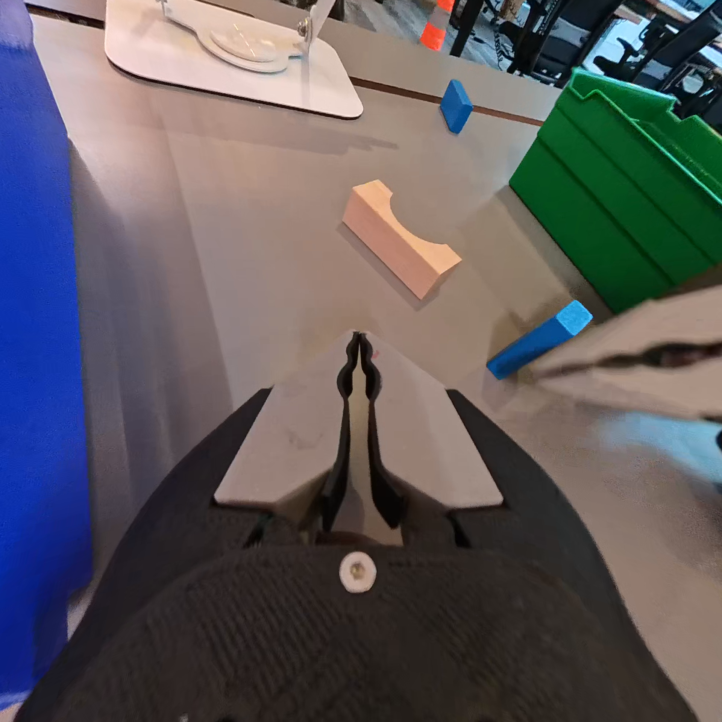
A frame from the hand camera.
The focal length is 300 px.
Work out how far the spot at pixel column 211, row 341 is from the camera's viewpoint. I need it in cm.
approximately 16.6 centimetres
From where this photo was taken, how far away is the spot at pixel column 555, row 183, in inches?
approximately 12.4 inches
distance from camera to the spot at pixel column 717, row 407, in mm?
approximately 131 millimetres
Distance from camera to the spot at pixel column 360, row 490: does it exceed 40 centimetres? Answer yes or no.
no
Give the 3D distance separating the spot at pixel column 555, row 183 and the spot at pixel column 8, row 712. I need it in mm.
approximately 480 millimetres
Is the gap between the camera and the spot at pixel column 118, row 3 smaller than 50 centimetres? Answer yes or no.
yes
